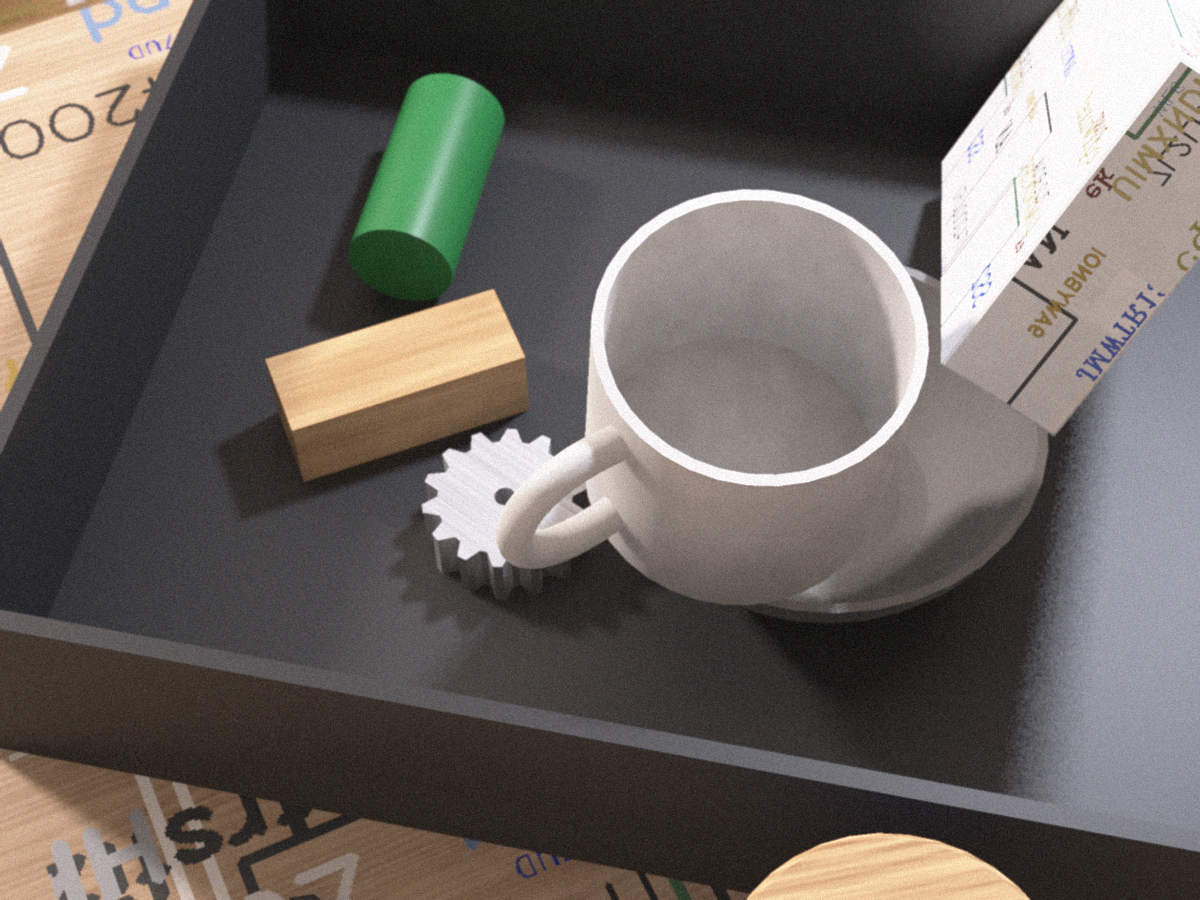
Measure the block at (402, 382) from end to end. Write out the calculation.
Actual span ≈ 7.7 cm
Opposite edges: (282, 421), (519, 345)
Span in pixels = √((519 - 282)² + (421 - 345)²) = 249 px
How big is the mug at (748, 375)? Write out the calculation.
Actual span ≈ 11.3 cm
Opposite edges: (659, 582), (822, 204)
Span in pixels = √((822 - 659)² + (582 - 204)²) = 412 px
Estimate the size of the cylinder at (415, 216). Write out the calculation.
Actual span ≈ 7.9 cm
Opposite edges: (390, 295), (462, 77)
Span in pixels = √((462 - 390)² + (295 - 77)²) = 230 px
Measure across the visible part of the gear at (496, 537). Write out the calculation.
Actual span ≈ 5.3 cm
Opposite edges: (479, 433), (506, 598)
Span in pixels = √((506 - 479)² + (598 - 433)²) = 167 px
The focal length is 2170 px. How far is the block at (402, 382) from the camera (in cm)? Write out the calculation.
Distance = focal length × actual span / span in pixels = 2170 × 7.7 / 249 = 67.1 cm
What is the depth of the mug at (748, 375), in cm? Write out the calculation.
Distance = focal length × actual span / span in pixels = 2170 × 11.3 / 412 = 59.5 cm
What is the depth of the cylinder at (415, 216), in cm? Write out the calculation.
Distance = focal length × actual span / span in pixels = 2170 × 7.9 / 230 = 74.5 cm
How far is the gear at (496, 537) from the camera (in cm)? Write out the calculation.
Distance = focal length × actual span / span in pixels = 2170 × 5.3 / 167 = 68.9 cm
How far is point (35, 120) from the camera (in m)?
0.781
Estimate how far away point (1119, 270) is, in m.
0.555
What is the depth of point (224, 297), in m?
0.727
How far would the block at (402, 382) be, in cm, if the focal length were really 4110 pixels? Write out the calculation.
Distance = focal length × actual span / span in pixels = 4110 × 7.7 / 249 = 127.1 cm
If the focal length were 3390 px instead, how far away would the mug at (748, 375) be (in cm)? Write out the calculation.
Distance = focal length × actual span / span in pixels = 3390 × 11.3 / 412 = 93.0 cm
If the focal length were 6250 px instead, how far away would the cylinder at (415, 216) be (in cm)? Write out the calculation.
Distance = focal length × actual span / span in pixels = 6250 × 7.9 / 230 = 214.7 cm
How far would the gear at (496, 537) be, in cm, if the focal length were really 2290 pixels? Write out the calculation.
Distance = focal length × actual span / span in pixels = 2290 × 5.3 / 167 = 72.7 cm
